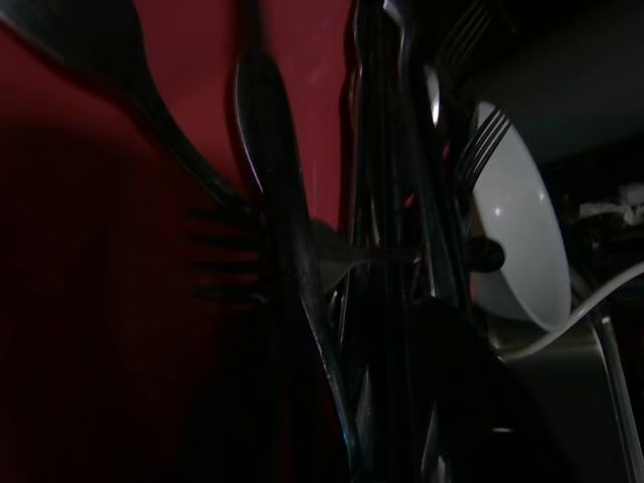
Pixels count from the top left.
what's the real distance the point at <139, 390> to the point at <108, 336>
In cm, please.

1.4 centimetres

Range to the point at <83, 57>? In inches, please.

3.4 inches

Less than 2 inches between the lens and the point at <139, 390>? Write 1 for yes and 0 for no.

0

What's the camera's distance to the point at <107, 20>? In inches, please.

3.5 inches

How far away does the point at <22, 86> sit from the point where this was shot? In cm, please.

8.6 centimetres

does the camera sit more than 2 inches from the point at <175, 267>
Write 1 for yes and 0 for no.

1

